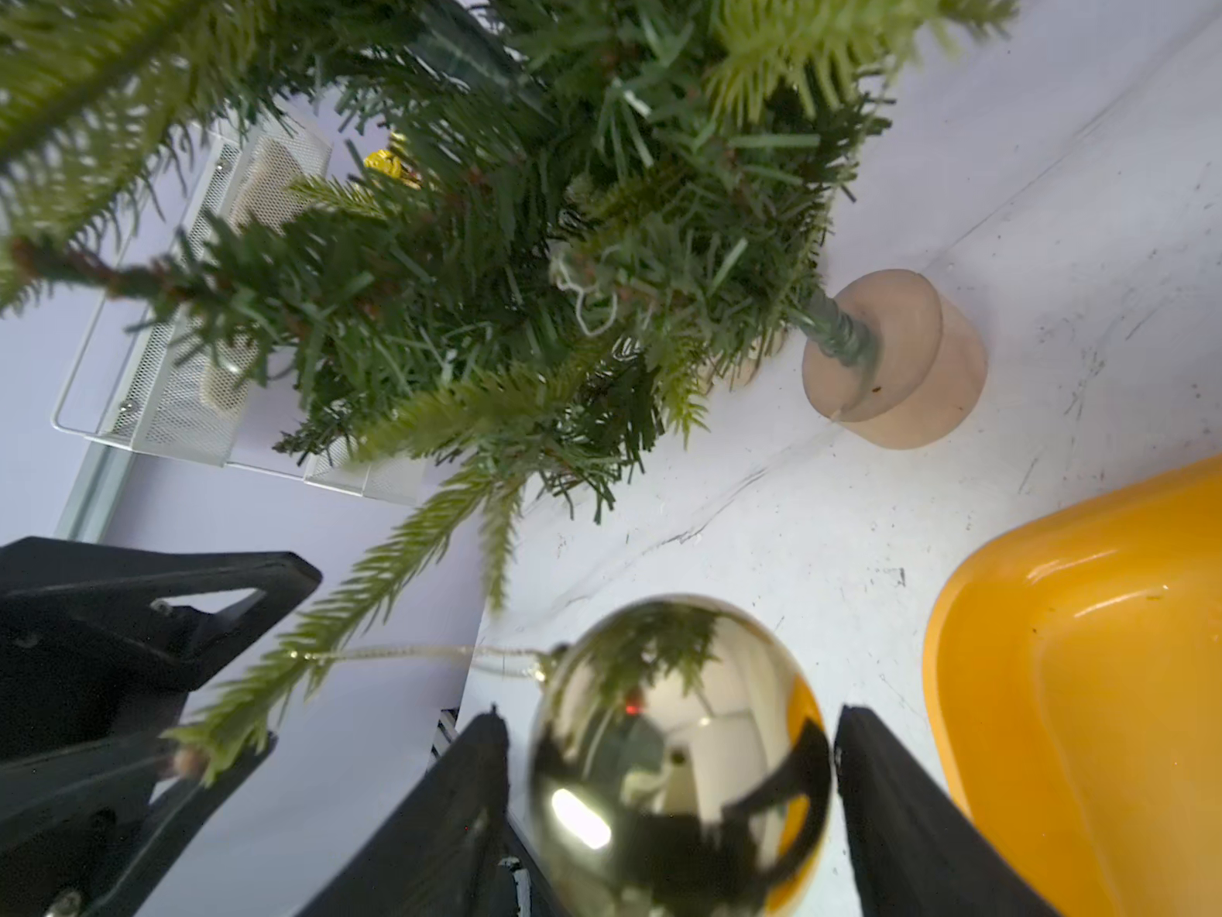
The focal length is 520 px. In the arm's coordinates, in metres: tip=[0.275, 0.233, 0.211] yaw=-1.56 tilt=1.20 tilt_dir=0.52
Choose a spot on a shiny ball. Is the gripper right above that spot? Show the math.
Shiny ball: at (680, 761)
Spot straight below the gripper: (669, 741)
Gap right in the image ≈ 0.018 m
Gap up in the image ≈ -0.002 m
Image right, in the arm's axes = (cos(yaw), sin(yaw)) = (cos(-1.56), sin(-1.56)) = (0.011, -1.000)
Image up, in the arm's axes = (-sin(yaw), cos(yaw)) = (1.000, 0.011)
Move = gap right × image right + gap up × image up = 0.018 × (0.011, -1.000) + (-0.002) × (1.000, 0.011) = (-0.002, -0.018) m
Goal = tip + move = (0.275, 0.233) + (-0.002, -0.018) = (0.273, 0.215) m
Length of the move = √((-0.002)² + (-0.018)²) = 0.018 m
Lined up (within 0.02 m)? 0.018 < 0.02, so yes
